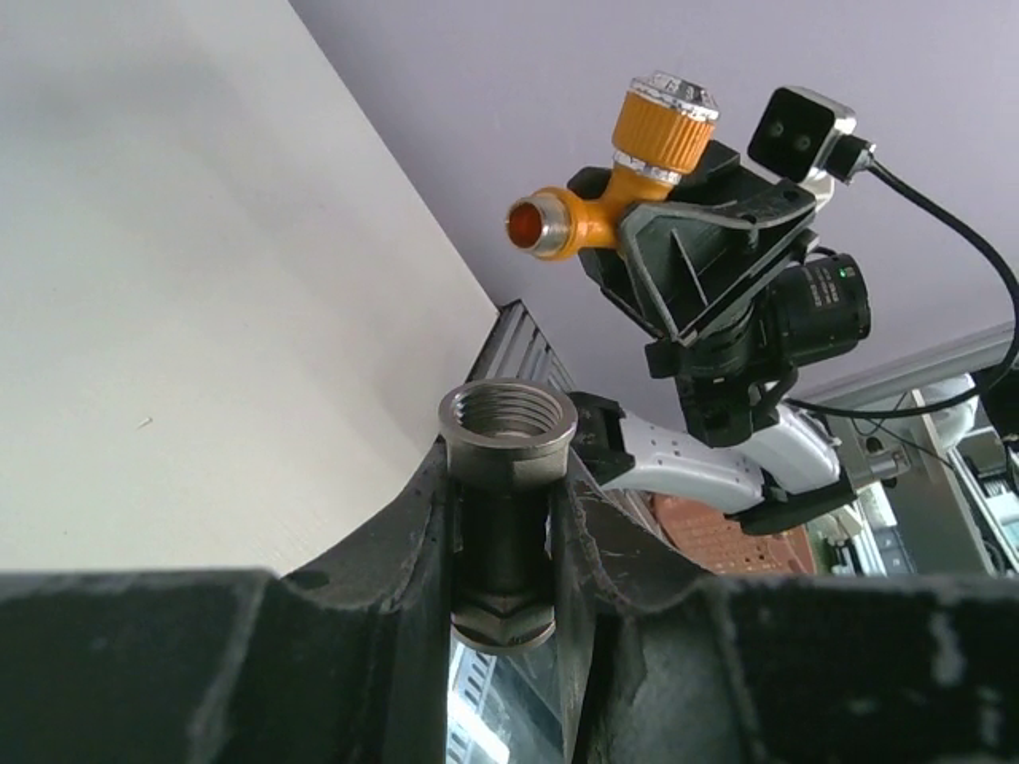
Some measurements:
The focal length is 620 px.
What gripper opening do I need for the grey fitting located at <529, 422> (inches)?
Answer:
0.9
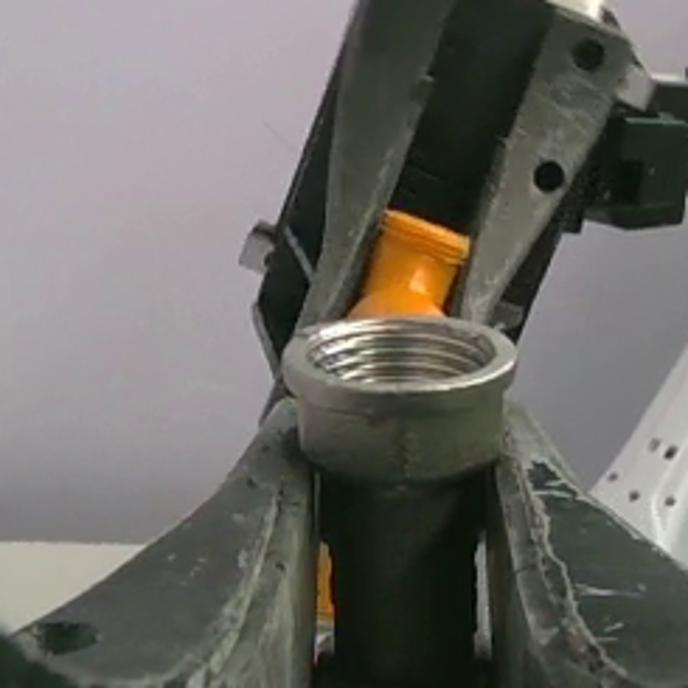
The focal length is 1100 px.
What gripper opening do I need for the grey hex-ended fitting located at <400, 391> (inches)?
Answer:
0.9
